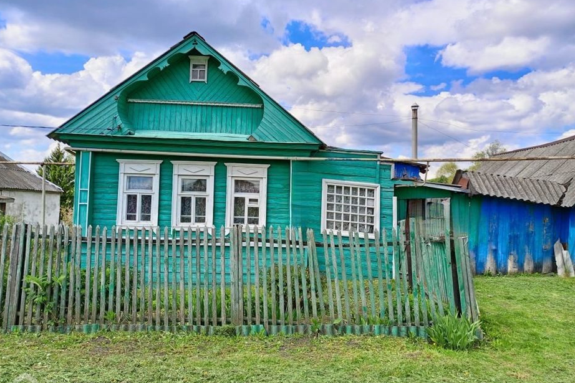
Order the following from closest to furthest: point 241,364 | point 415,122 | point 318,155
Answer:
point 241,364 → point 318,155 → point 415,122

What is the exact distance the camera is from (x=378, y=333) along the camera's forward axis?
5.57 m

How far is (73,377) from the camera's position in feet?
13.8

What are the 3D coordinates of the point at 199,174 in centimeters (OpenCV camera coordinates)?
(-226, -45, 1081)

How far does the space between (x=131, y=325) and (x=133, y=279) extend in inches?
23.9

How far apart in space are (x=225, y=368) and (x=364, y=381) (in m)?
1.43

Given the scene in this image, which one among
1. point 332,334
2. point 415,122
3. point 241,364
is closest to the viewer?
point 241,364

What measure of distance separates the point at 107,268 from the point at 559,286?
959cm

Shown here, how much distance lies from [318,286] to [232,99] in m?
7.01

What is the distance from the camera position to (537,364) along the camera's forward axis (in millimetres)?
4676

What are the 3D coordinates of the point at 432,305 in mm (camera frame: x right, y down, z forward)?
(1898, 1494, 5531)

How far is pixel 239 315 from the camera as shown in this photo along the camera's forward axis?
5.66 meters

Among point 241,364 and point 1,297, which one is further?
point 1,297

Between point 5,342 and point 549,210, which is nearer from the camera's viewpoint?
point 5,342

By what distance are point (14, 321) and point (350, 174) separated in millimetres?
8032

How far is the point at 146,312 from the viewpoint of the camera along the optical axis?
5899mm

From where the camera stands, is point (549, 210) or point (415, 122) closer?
point (549, 210)

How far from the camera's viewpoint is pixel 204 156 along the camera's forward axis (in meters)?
10.6

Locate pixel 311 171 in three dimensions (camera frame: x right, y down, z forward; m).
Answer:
(0.63, -0.52, 11.04)

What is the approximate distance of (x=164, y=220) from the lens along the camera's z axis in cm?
1069

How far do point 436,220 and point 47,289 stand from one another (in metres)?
6.16

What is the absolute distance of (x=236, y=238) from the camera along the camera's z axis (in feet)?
19.2

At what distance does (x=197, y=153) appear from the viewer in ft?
34.7
